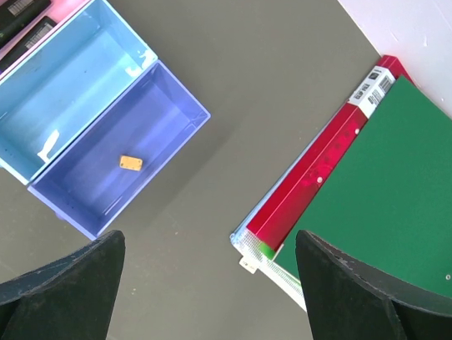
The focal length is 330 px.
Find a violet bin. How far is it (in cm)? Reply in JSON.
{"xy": [77, 199], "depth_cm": 36.0}
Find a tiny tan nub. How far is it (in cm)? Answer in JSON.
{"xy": [130, 162], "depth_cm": 34.3}
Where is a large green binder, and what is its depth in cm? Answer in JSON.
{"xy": [401, 181], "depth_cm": 44.6}
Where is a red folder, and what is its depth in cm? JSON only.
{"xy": [326, 174], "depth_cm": 43.5}
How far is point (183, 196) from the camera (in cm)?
40.0
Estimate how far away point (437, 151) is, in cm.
45.5
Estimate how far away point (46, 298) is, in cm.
7.9
